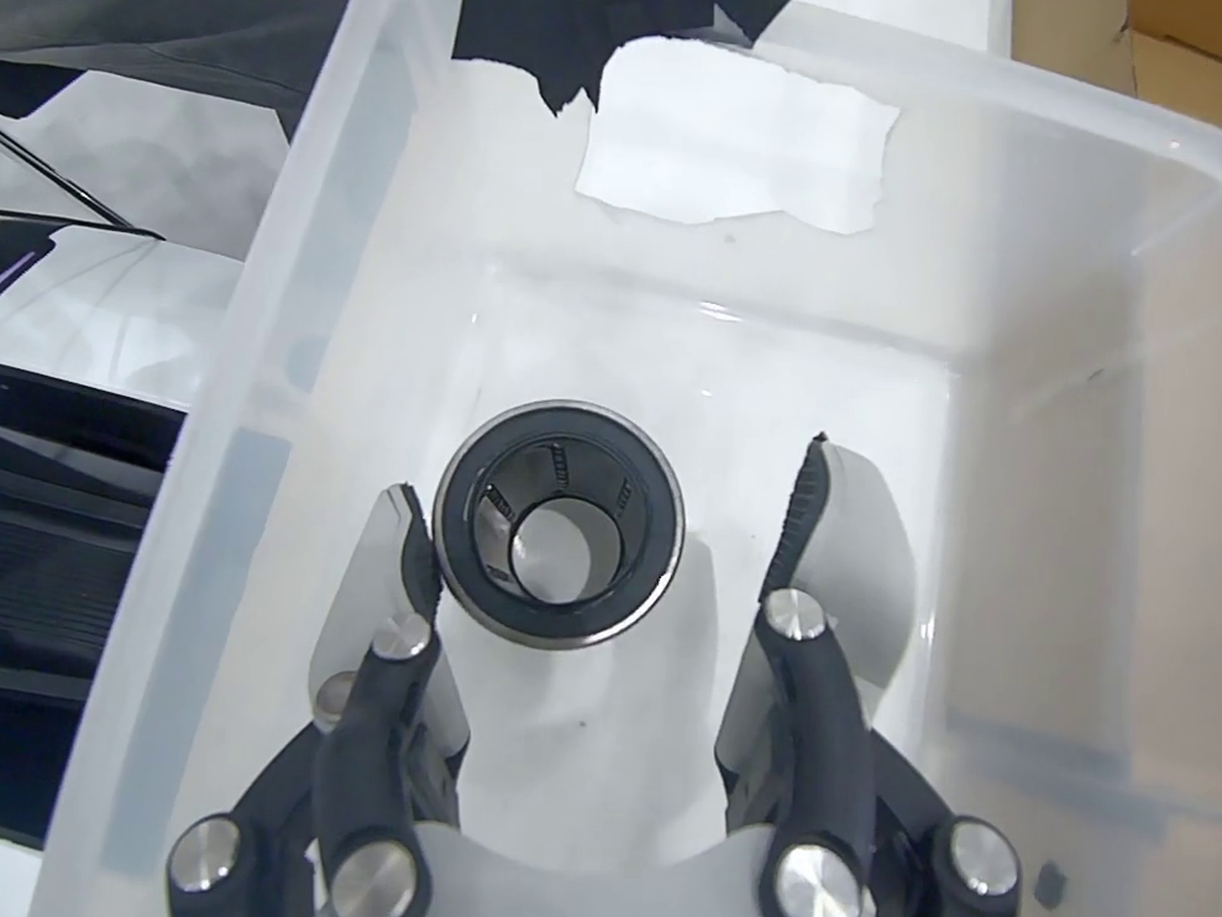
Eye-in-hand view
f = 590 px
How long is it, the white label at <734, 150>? About 2.8 in, I think.
